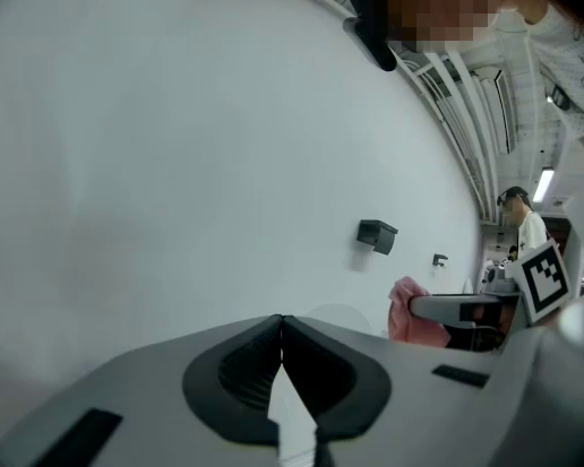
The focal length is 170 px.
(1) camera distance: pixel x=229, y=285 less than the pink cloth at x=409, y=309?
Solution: No
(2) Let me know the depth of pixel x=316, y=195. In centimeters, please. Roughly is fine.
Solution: 65 cm
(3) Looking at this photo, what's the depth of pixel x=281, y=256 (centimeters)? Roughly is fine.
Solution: 60 cm
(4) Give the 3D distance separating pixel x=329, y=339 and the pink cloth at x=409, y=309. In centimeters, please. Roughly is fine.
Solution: 18 cm
